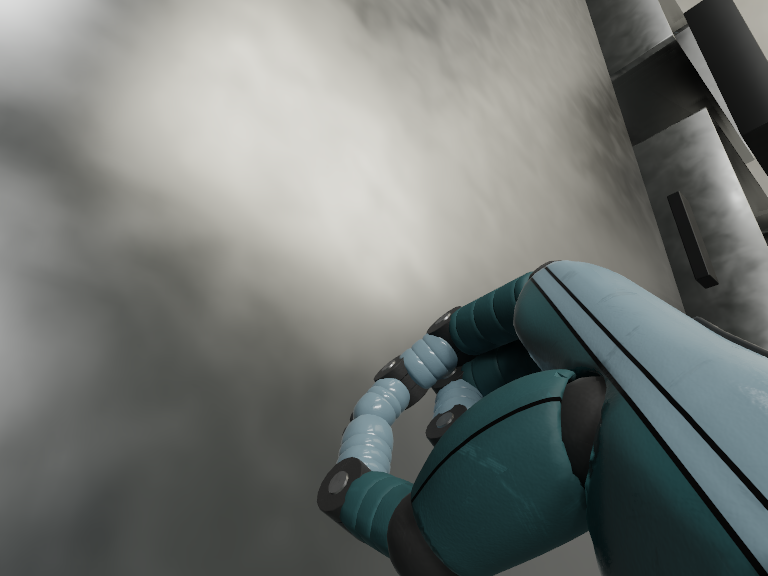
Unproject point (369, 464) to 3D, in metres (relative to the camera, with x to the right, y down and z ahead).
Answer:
(-0.003, 0.043, 0.122)

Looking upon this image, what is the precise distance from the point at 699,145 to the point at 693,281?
39.4 cm

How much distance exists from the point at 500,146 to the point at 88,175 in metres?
0.511

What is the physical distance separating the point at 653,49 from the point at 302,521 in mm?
1822

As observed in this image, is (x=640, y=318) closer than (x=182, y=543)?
Yes

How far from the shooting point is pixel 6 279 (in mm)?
225

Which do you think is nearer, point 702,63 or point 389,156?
point 389,156

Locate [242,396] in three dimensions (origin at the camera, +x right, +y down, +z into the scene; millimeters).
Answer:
(-78, 60, 282)

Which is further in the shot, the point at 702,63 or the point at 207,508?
the point at 702,63

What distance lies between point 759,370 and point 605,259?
0.767 meters

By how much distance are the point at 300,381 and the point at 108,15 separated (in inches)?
10.09

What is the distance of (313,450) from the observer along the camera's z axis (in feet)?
0.984

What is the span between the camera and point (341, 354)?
0.342 meters

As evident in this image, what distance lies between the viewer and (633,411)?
6.7 centimetres

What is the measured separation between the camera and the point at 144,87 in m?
0.314

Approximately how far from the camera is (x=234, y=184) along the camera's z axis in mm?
334

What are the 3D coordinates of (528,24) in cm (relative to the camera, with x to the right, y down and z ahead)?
(27.5, -50.1, 96.7)

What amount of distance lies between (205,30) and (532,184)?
45.9 cm

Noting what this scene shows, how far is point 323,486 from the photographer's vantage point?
122mm

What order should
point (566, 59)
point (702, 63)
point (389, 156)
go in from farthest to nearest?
point (702, 63)
point (566, 59)
point (389, 156)

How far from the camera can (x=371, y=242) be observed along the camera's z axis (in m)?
0.408

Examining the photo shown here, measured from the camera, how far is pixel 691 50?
2.392 m

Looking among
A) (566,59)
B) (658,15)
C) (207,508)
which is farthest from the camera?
(658,15)
